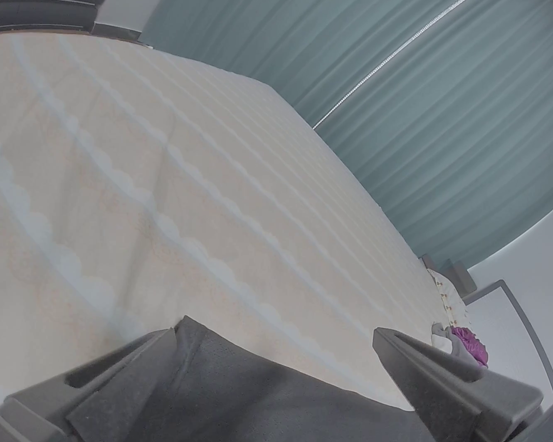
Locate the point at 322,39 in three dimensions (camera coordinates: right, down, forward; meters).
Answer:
(0.288, -1.139, 1.104)

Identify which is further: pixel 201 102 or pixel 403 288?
pixel 403 288

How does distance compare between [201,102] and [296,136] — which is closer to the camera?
[201,102]

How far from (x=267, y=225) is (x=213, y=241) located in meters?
0.089

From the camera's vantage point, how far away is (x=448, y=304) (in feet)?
3.265

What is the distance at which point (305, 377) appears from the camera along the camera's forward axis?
14.8 centimetres

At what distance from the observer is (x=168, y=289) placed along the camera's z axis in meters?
0.133

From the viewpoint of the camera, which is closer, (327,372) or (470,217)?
(327,372)

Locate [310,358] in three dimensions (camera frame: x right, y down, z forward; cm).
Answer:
(3.2, 13.0, 18.1)

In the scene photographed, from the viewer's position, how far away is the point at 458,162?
3.826ft

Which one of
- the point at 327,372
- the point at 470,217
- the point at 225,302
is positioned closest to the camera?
the point at 225,302

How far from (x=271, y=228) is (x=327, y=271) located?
4.19 inches

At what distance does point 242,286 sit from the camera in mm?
181

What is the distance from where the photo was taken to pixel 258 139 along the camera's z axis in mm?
424

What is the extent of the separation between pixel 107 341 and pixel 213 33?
1.880m

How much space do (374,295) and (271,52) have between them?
152.5cm

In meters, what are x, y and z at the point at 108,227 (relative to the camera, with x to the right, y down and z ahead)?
(-0.115, 0.004, 0.126)

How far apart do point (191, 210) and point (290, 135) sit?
1.799ft

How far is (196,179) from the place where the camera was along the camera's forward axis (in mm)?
221

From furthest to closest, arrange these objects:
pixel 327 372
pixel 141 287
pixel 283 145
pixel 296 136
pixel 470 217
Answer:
pixel 470 217 > pixel 296 136 > pixel 283 145 > pixel 327 372 > pixel 141 287

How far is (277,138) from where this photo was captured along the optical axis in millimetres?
527

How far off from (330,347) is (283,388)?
9.4 centimetres

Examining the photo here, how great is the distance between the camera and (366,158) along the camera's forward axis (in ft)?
4.411
